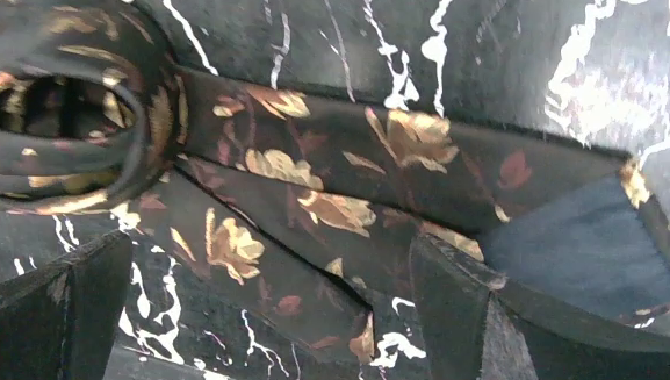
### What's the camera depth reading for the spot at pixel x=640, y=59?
151 mm.

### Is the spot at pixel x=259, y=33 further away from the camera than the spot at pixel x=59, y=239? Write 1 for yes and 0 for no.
0

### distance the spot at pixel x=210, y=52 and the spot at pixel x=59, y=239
139 mm.

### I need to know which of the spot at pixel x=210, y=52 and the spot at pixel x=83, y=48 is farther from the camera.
The spot at pixel x=210, y=52.

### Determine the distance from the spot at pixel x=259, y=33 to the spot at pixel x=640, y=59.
118 mm.

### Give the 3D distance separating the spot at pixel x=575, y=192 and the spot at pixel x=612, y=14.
56 mm.

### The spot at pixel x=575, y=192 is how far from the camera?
173 mm.

